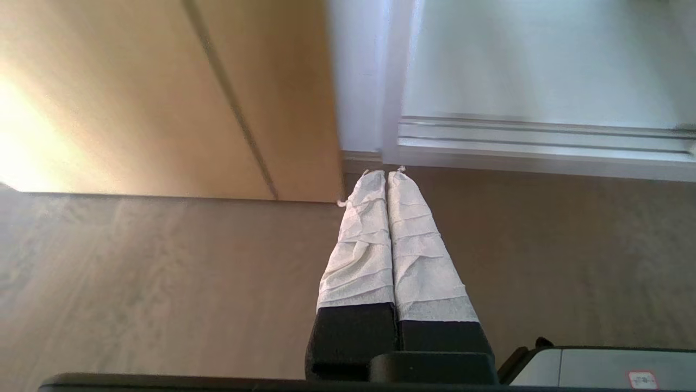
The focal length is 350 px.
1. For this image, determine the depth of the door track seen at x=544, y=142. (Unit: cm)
83.3
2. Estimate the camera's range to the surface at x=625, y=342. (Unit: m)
0.697
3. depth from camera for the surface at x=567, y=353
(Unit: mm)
472
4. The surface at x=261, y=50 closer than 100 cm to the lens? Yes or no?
Yes
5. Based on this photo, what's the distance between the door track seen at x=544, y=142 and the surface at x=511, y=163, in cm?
8.4
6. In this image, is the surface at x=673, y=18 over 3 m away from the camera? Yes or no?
No
